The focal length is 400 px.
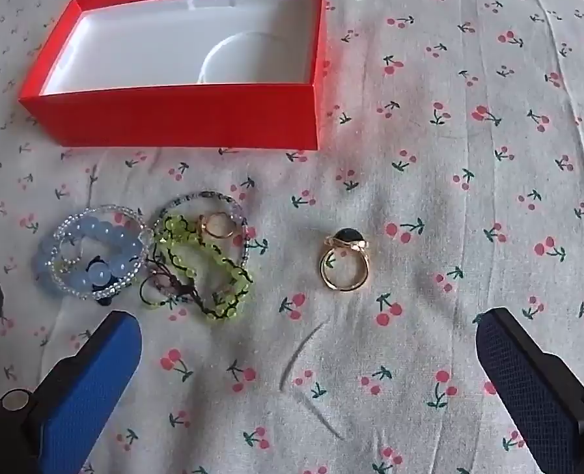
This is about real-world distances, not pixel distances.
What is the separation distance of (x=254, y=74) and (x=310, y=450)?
0.189 metres

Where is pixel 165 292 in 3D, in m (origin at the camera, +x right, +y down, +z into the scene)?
(-0.066, 0.030, 0.203)

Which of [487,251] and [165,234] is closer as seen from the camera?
[487,251]

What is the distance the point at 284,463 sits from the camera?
0.161 metres

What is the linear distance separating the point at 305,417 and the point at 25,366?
0.164 meters

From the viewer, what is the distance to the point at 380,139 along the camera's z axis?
0.213 meters

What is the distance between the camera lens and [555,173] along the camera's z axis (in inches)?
7.46

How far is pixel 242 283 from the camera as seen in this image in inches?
7.78

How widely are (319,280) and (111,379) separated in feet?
0.395

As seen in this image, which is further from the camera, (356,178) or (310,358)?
(356,178)

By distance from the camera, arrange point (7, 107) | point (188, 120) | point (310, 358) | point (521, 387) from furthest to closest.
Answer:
point (7, 107) → point (188, 120) → point (310, 358) → point (521, 387)

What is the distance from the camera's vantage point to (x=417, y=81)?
0.222 metres

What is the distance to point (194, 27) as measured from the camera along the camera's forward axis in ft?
0.707

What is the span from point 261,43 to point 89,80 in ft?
0.360

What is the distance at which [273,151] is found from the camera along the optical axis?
0.220m

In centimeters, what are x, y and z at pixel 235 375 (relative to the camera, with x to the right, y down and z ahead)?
(-2.7, 6.5, 18.1)

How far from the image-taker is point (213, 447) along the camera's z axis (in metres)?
0.167

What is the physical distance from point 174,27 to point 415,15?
0.163 metres

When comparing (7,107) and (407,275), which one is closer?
(407,275)

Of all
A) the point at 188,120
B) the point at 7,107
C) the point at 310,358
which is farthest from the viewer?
the point at 7,107

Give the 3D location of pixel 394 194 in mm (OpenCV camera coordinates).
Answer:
(52, -21, 200)

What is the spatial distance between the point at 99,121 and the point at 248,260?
11.7 centimetres

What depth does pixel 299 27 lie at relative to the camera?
203mm
